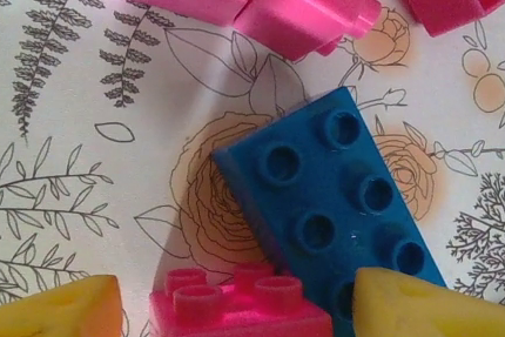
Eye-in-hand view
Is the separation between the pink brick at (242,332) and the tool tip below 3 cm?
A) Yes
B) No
A) Yes
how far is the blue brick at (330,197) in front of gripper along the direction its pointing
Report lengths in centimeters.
1.4 cm
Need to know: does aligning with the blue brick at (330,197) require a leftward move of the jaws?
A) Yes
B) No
B) No
